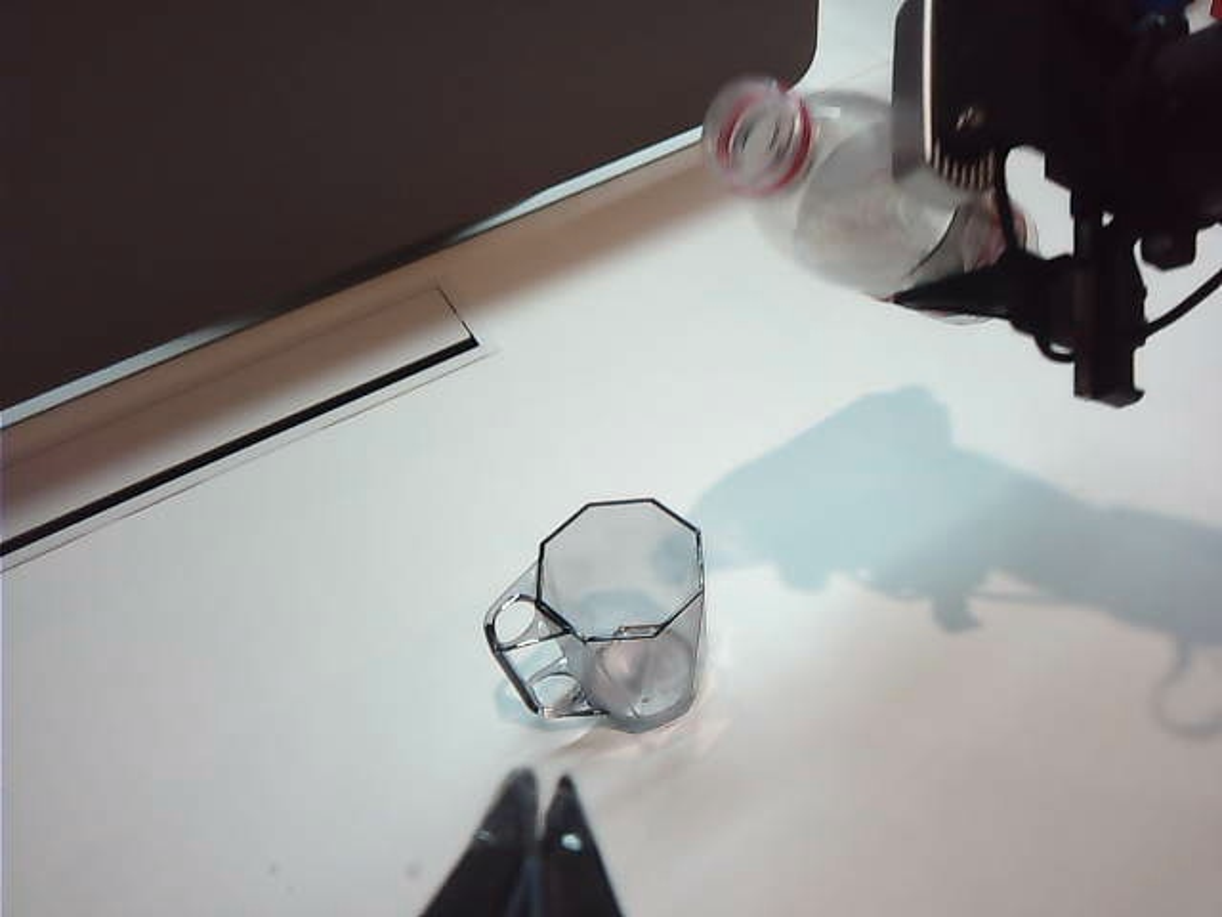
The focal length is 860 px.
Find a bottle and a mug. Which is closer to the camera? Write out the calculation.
Bottle: at (808, 157), depth ~ 29.2 cm
Mug: at (604, 644), depth ~ 37.5 cm
Compare the depths: 29.2 < 37.5
Closer to the camera: bottle
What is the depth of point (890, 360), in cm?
60.9
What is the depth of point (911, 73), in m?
0.268
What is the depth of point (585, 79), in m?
0.718
